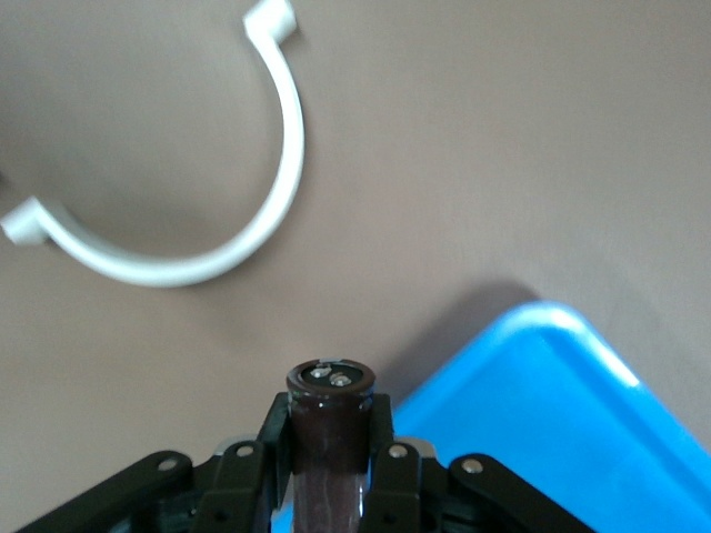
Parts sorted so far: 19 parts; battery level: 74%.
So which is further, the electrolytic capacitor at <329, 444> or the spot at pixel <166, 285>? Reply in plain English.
The spot at pixel <166, 285> is the farther one.
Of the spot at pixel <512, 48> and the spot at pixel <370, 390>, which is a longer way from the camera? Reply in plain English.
The spot at pixel <512, 48> is the farther one.
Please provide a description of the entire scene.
A black gripper at the bottom of the view holds a dark brown cylindrical component with two metal terminals on its top. A white, curved piece with a block at each end lies on a plain greyish-beige surface at the upper left. Part of a bright blue plastic container or tray is visible at the lower right.
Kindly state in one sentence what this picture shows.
The picture shows a black gripper holding a dark brown cylinder above a beige surface, with a white curved piece and a blue plastic container or tray nearby.
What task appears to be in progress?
The gripper appears to be moving a dark cylindrical component.
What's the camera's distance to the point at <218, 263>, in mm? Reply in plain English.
Roughly 241 mm from the viewpoint.
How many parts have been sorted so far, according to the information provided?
19 parts
